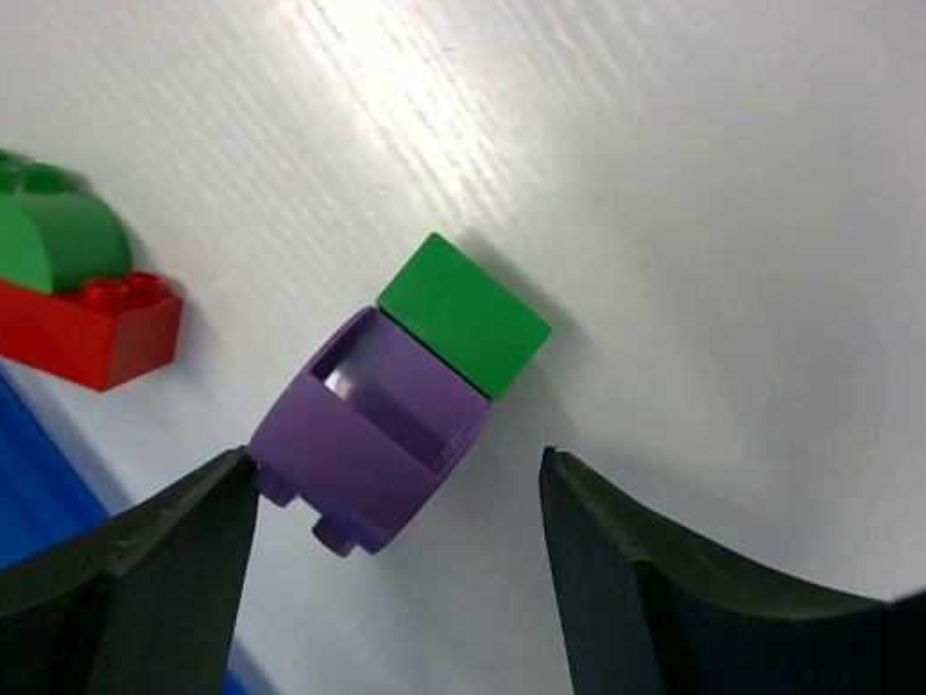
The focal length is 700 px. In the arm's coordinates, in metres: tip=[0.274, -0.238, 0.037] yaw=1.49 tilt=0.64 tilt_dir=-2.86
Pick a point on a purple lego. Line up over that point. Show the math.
Purple lego: at (369, 429)
Going straight down, the gripper lands at: (397, 471)
Gap right in the picture ≈ -0.002 m
Gap up in the picture ≈ 0.013 m
Picture right, in the arm's axes = (cos(yaw), sin(yaw)) = (cos(1.49), sin(1.49)) = (0.081, 0.997)
Picture up, in the arm's axes = (-sin(yaw), cos(yaw)) = (-0.997, 0.081)
Move = gap right × picture right + gap up × picture up = -0.002 × (0.081, 0.997) + 0.013 × (-0.997, 0.081) = (-0.013, -0.001) m
Goal = tip + move = (0.274, -0.238) + (-0.013, -0.001) = (0.261, -0.239) m
Distance to move = √((-0.013)² + (-0.001)²) = 0.013 m
Already lined up (within 0.02 m)? 0.013 < 0.02, so yes
